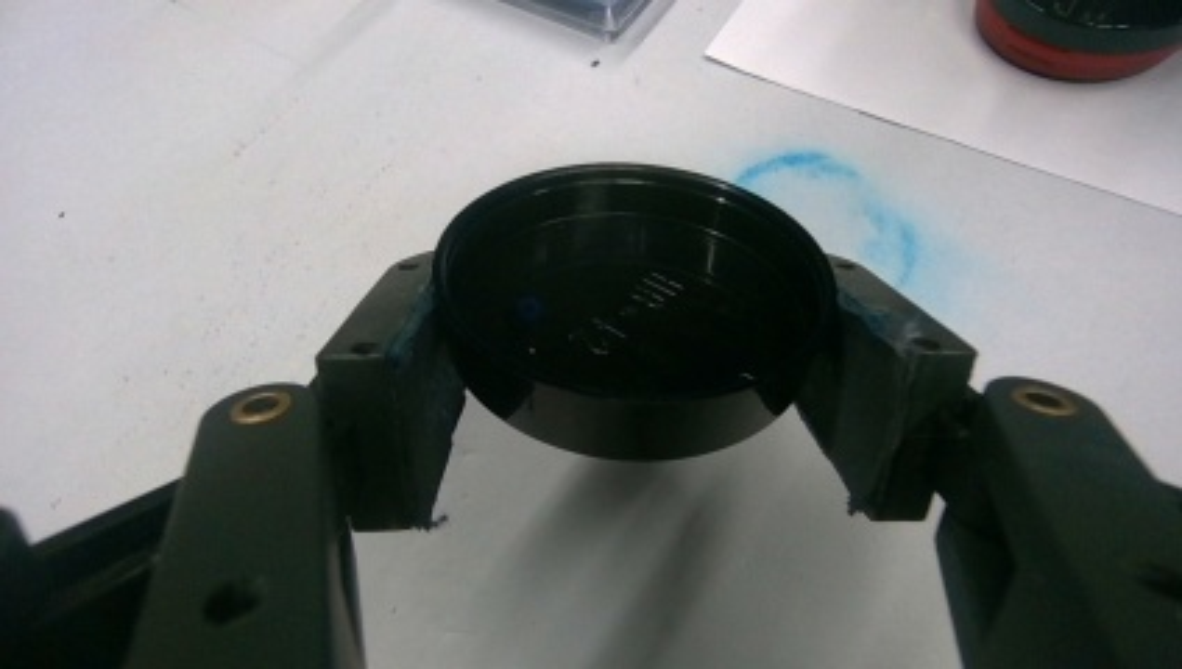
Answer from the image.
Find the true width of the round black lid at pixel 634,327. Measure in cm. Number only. 5.4
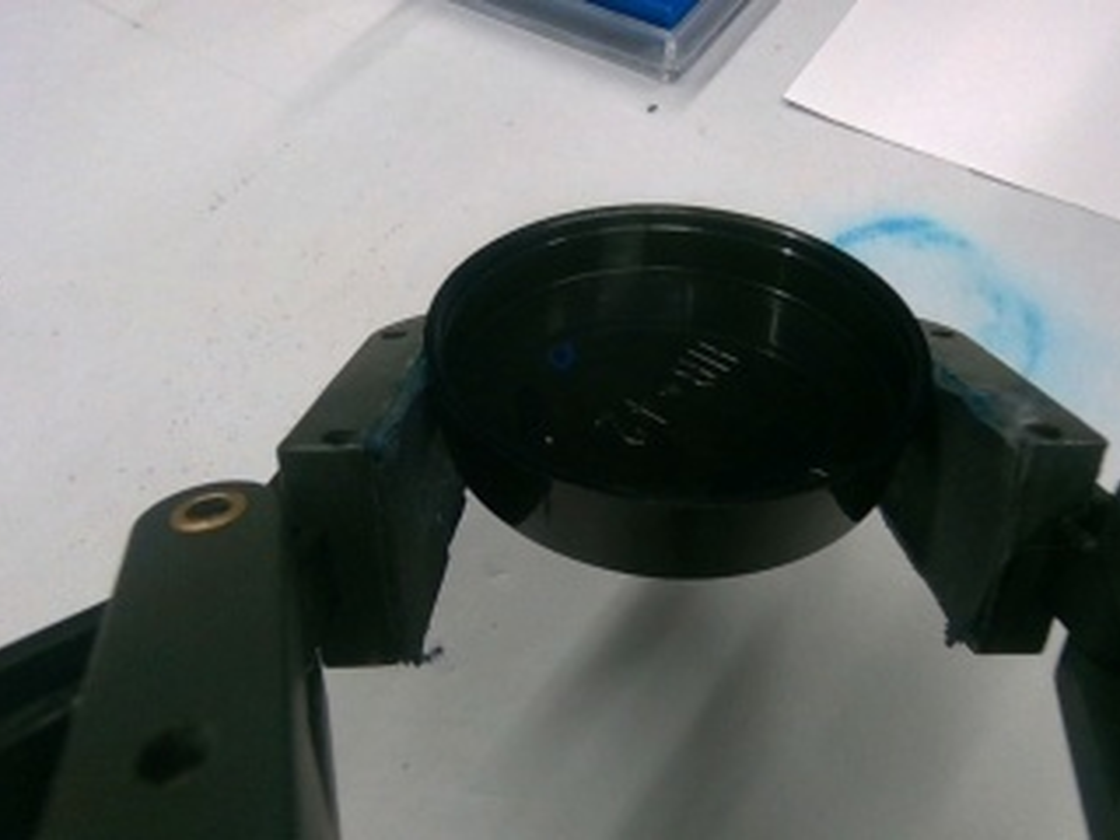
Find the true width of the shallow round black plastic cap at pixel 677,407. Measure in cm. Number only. 5.7
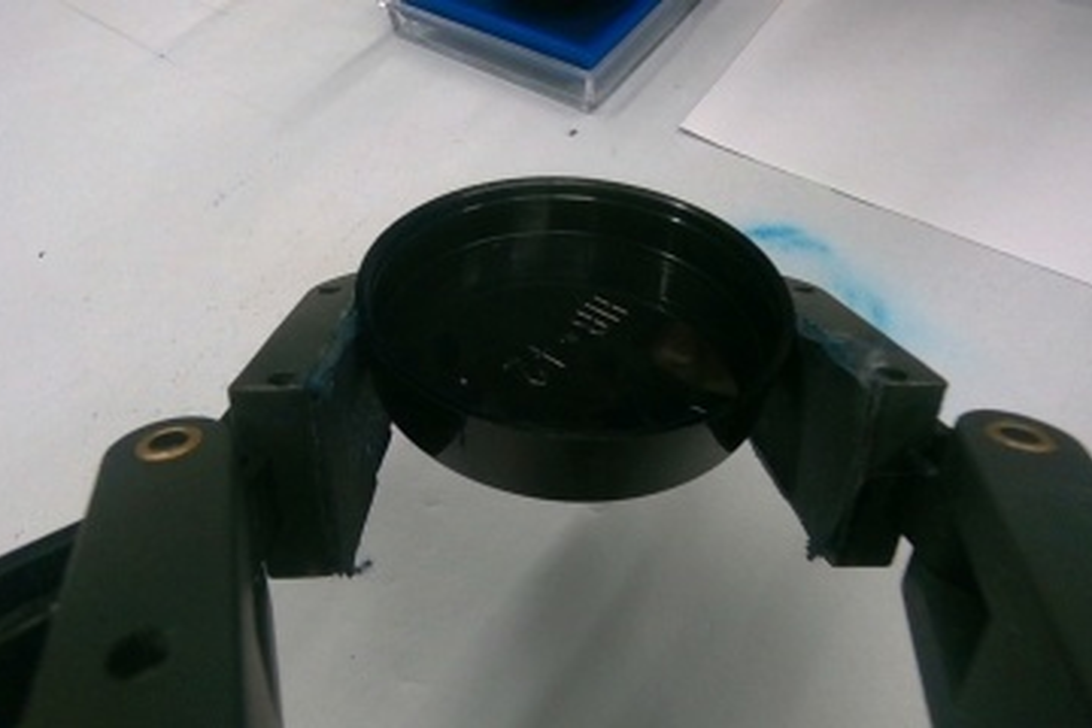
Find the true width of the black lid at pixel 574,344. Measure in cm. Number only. 5.9
